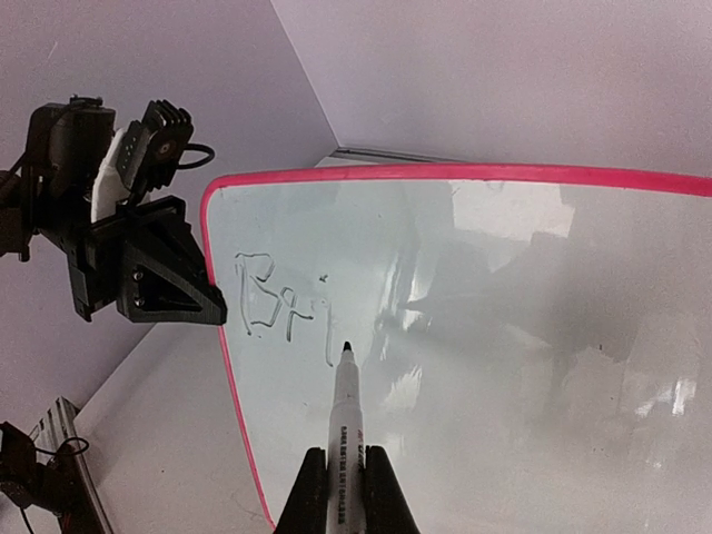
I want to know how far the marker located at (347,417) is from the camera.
4.4 inches

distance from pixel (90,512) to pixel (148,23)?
28.8 inches

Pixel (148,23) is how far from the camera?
18.8 inches

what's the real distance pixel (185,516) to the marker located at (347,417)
14.8 inches

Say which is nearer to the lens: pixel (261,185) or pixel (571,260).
pixel (571,260)

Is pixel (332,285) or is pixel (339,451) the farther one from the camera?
pixel (332,285)

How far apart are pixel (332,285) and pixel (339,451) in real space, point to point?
3.4 inches

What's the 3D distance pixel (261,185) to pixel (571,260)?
5.4 inches

